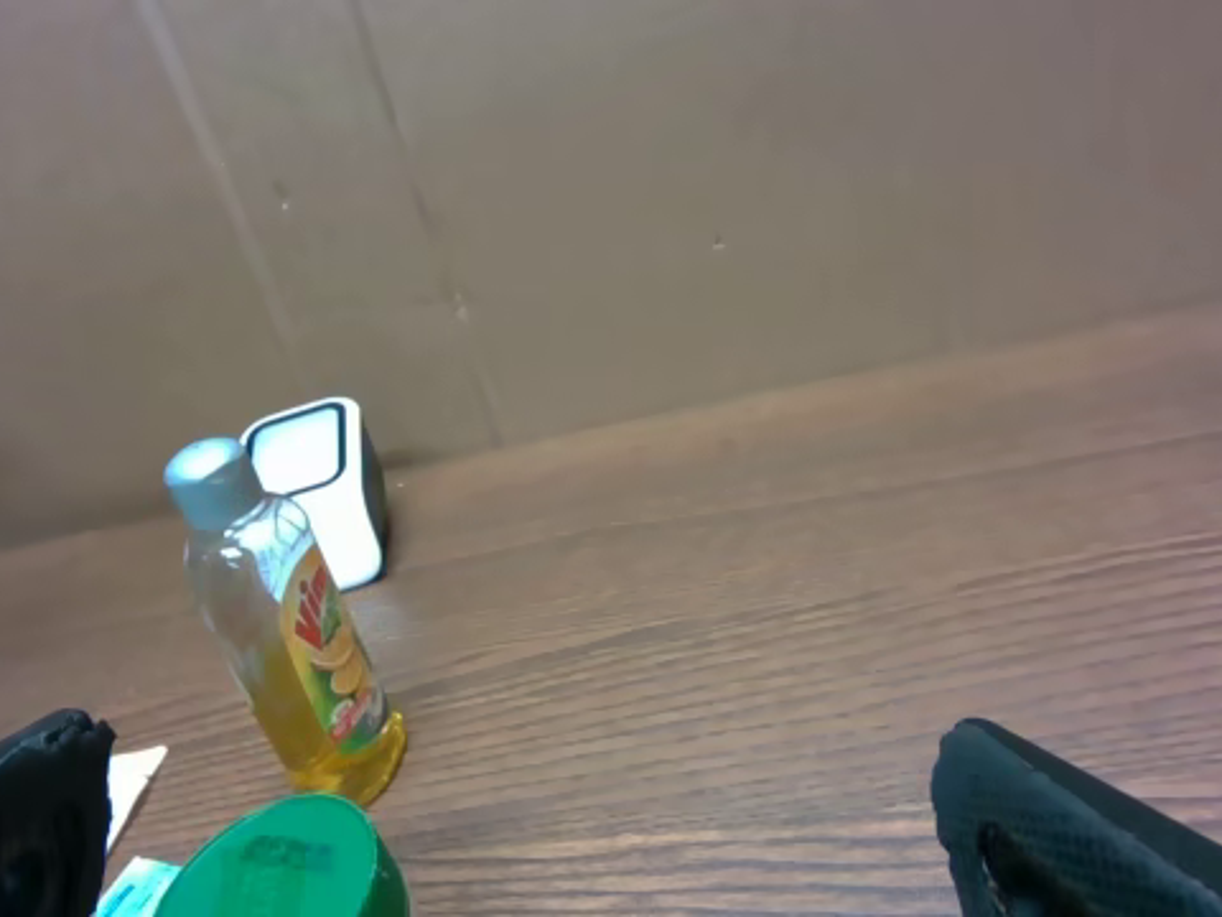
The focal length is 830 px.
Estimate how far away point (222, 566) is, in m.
0.31
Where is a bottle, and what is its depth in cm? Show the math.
Location: (271, 599)
Opposite edges: (221, 651), (339, 595)
Span in pixels = sqrt((339 - 221)^2 + (651 - 595)^2) = 131 px
Actual span ≈ 4.9 cm
Depth = focal length * actual span / span in pixels = 830 * 4.9 / 131 = 31.0 cm
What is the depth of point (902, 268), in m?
0.56
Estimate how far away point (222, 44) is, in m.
0.55
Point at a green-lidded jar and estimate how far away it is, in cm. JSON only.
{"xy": [299, 862], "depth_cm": 22.7}
